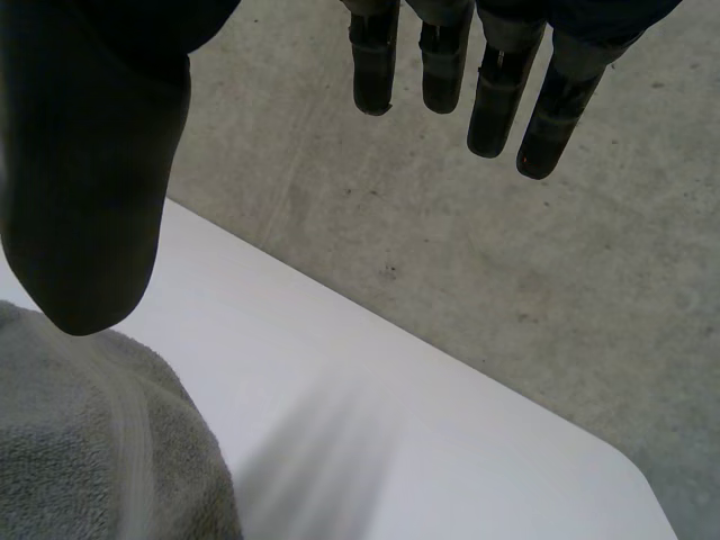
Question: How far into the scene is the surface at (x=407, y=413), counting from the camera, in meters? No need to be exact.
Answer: approx. 0.49 m

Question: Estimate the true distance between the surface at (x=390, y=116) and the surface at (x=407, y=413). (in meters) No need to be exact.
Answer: approx. 0.40 m

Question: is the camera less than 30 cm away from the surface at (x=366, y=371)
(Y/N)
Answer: N

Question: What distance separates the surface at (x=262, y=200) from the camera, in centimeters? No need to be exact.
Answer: approx. 71 cm

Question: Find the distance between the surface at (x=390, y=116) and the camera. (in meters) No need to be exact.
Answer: approx. 0.63 m

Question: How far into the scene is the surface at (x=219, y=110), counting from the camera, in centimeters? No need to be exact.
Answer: approx. 70 cm

